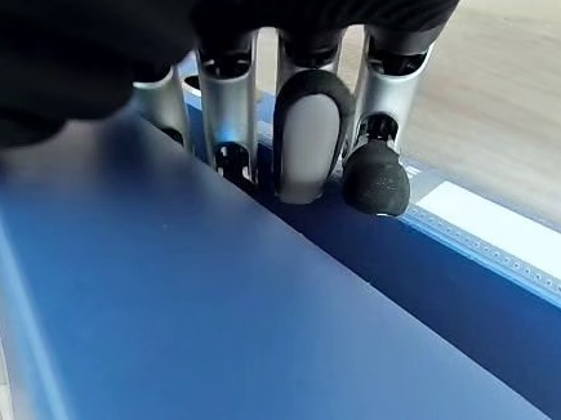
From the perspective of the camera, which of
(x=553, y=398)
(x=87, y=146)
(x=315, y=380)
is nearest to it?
(x=315, y=380)

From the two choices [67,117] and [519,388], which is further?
[519,388]

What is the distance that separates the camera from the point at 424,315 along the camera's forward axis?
122 millimetres

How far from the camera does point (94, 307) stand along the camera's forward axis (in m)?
0.054

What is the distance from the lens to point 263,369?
53mm

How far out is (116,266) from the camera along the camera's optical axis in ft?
0.201

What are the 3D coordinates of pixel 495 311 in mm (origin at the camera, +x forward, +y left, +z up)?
(114, -54, -26)

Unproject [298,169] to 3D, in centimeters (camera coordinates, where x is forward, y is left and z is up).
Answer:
(12.0, -0.5, 1.2)

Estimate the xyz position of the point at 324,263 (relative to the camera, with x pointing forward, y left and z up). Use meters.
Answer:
(0.072, -0.007, -0.009)

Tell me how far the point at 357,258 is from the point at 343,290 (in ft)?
0.200

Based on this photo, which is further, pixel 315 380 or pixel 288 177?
pixel 288 177

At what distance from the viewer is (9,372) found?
61 mm

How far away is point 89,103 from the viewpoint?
0.220ft

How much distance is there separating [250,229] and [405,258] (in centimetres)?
6.2

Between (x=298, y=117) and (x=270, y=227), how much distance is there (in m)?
0.044

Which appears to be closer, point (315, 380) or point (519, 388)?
point (315, 380)

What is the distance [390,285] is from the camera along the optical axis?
0.124 meters

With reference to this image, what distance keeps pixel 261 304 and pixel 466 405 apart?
0.029 metres

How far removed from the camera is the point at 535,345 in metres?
0.112

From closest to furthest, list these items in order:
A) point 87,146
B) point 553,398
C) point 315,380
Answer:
point 315,380
point 87,146
point 553,398

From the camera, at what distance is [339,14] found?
7.2 centimetres

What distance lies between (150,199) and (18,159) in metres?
0.029

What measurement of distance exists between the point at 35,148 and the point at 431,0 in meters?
0.079
